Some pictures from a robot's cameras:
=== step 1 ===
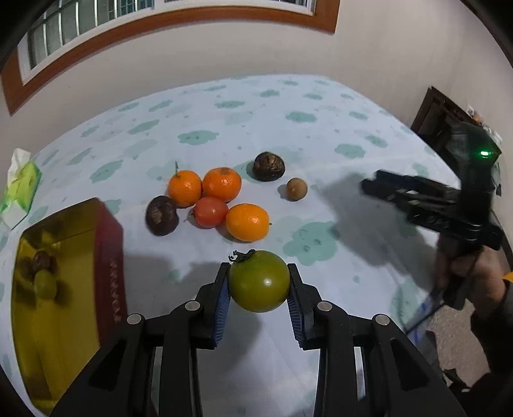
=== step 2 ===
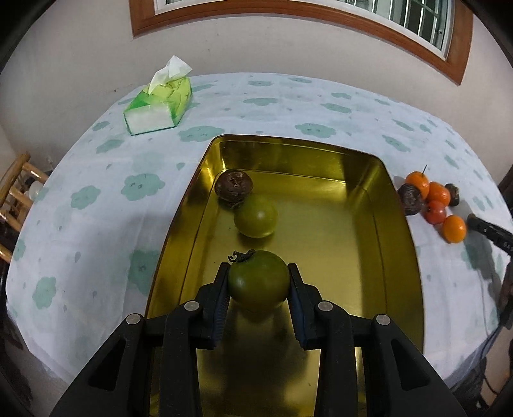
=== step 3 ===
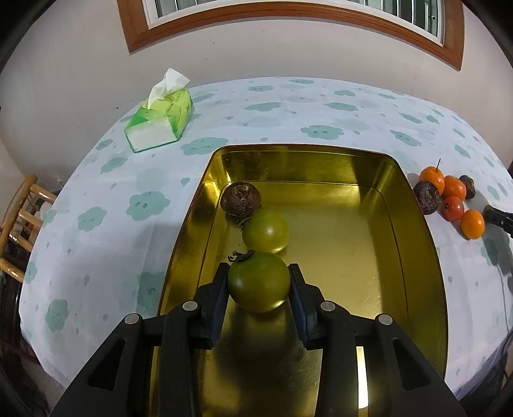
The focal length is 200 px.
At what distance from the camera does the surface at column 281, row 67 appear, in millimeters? around 583 millimeters
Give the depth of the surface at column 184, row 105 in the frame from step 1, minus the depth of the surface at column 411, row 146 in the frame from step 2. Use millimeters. 80 millimeters
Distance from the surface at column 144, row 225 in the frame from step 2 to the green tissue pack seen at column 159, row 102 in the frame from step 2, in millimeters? around 202 millimeters
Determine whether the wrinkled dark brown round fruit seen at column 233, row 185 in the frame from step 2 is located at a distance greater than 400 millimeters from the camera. nope
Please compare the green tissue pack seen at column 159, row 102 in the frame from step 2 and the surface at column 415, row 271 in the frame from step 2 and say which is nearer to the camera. the surface at column 415, row 271 in the frame from step 2
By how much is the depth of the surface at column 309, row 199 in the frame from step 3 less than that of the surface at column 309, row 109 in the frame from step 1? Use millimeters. 191 millimeters
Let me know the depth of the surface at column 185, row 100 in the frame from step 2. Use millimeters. around 293 millimeters
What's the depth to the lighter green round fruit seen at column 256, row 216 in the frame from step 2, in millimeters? around 153 millimeters
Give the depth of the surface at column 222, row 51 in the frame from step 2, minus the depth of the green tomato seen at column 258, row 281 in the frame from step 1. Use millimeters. 444 millimeters
